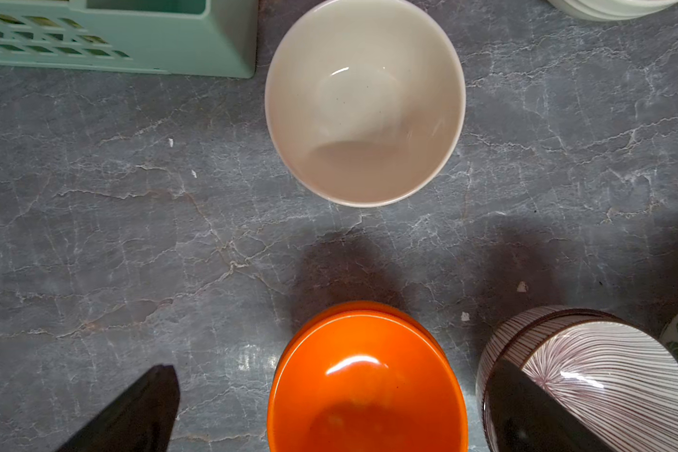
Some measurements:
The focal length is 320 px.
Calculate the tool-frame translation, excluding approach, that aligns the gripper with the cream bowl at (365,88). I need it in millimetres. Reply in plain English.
Aligning the claw with the cream bowl at (365,88) in the end effector's frame takes 25 millimetres right and 46 millimetres up.
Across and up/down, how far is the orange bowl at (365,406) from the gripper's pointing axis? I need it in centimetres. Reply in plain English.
To line the gripper up with the orange bowl at (365,406) in its own frame, it should move 2.3 centimetres right and 13.6 centimetres down.
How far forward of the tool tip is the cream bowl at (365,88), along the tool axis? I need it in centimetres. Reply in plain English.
Along the gripper's pointing direction, the cream bowl at (365,88) lies ahead of the fingertips by 18.2 centimetres.
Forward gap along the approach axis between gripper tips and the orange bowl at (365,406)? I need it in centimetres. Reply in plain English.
Along the gripper's pointing direction, the orange bowl at (365,406) lies ahead of the fingertips by 7.6 centimetres.
